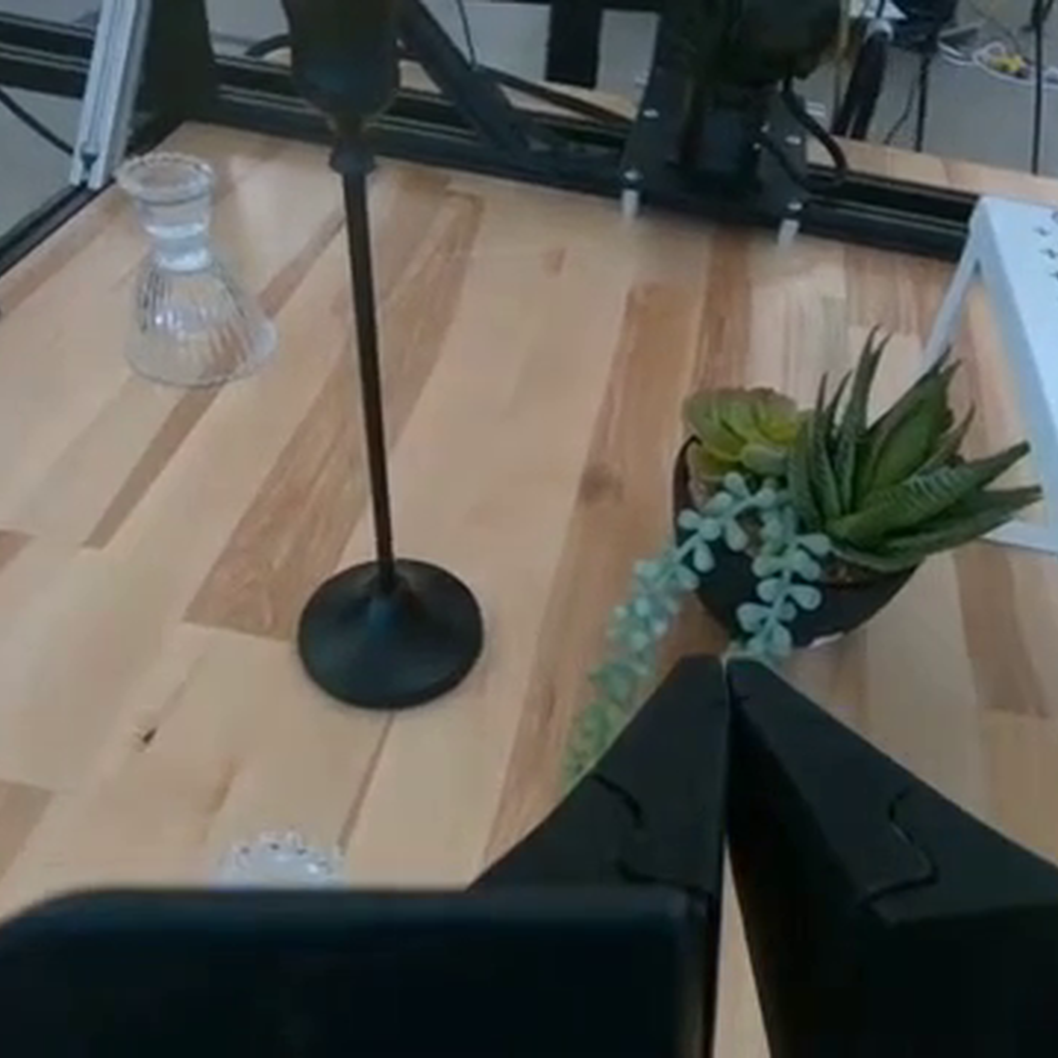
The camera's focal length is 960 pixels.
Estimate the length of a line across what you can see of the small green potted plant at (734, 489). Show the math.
Actual size ~ 10.4 cm
Opposite edges: (688, 401), (815, 640)
Size in the image = sqrt((815 - 688)**2 + (640 - 401)**2) = 271 px
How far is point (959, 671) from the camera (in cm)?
38.9
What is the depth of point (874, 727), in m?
0.365
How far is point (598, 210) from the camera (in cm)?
61.8
